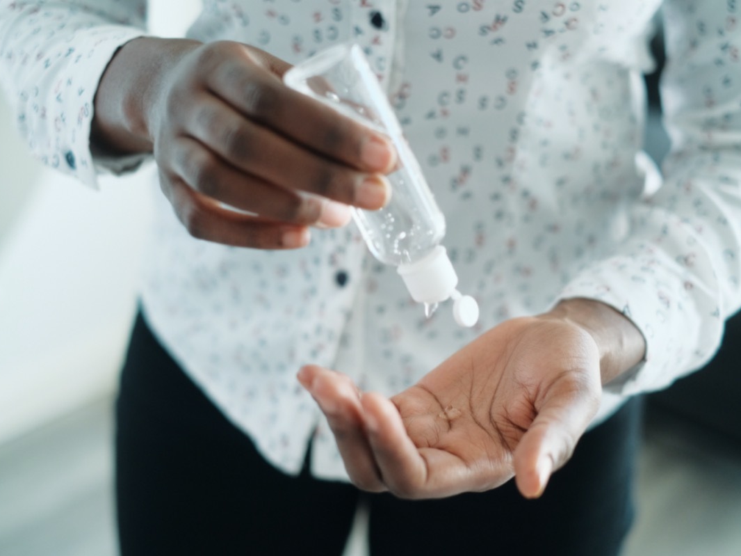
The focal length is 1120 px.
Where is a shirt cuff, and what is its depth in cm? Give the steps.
Pixel: (653, 315)
Opposite edges: (607, 259), (697, 367)
Size in the image = sqrt((697 - 607)**2 + (367 - 259)**2) = 141 px
Physical size ~ 6.6 cm
Depth = focal length * physical size / size in the image = 1120 * 6.6 / 141 = 52.4 cm
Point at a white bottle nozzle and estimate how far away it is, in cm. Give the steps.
Pixel: (438, 285)
Opposite edges: (406, 263), (477, 319)
Size in the image = sqrt((477 - 406)**2 + (319 - 263)**2) = 90 px
Physical size ~ 3.8 cm
Depth = focal length * physical size / size in the image = 1120 * 3.8 / 90 = 47.3 cm
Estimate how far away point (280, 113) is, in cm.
38.4
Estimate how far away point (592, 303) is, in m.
0.508
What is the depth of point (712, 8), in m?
0.551
